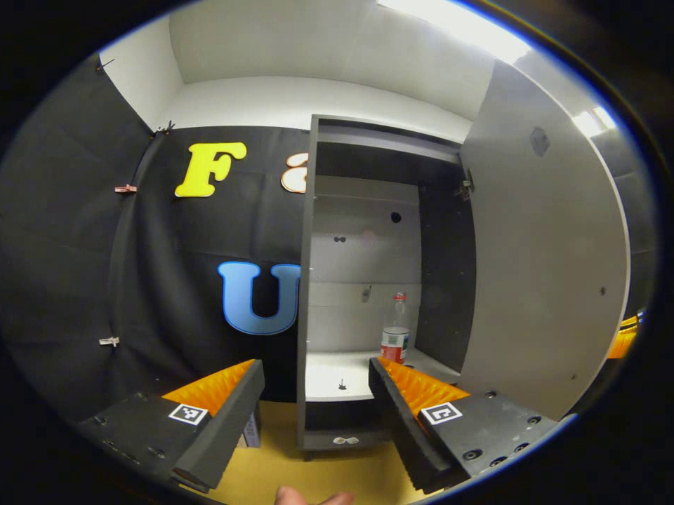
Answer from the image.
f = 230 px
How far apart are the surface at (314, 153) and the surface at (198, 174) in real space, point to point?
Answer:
0.694 m
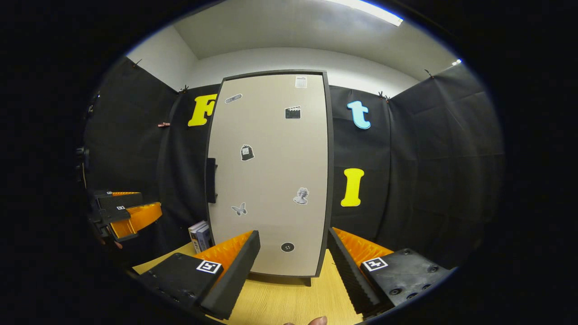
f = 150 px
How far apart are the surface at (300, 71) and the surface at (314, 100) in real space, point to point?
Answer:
0.149 m
